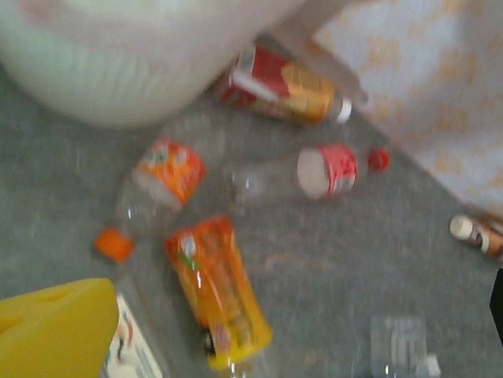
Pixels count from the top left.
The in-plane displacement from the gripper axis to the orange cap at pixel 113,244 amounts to 6.4 in left and 5.7 in down.
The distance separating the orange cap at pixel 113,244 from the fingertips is 11.3 in.
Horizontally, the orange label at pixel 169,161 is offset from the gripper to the left.
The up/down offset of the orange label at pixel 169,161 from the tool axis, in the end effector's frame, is 3.7 in down.
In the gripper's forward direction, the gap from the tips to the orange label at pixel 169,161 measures 9.5 in.
